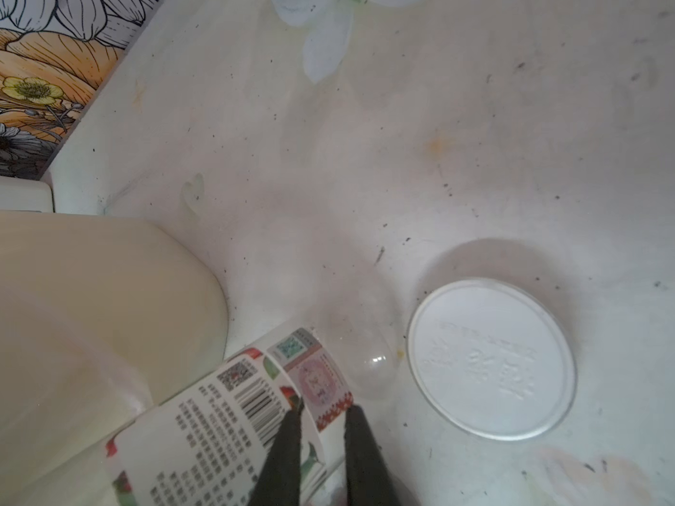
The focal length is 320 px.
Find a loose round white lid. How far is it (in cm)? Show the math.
Pixel: (492, 362)
Endpoints: (425, 400), (557, 321)
Span in the image = √((557 − 425)² + (400 − 321)²) = 154 px
Actual span ≈ 6.9 cm
Distance from the camera = focal length × actual span ÷ span in the image = 320 × 6.9 ÷ 154 = 14.3 cm
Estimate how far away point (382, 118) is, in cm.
17.9
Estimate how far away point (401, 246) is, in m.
0.18
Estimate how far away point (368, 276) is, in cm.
18.9
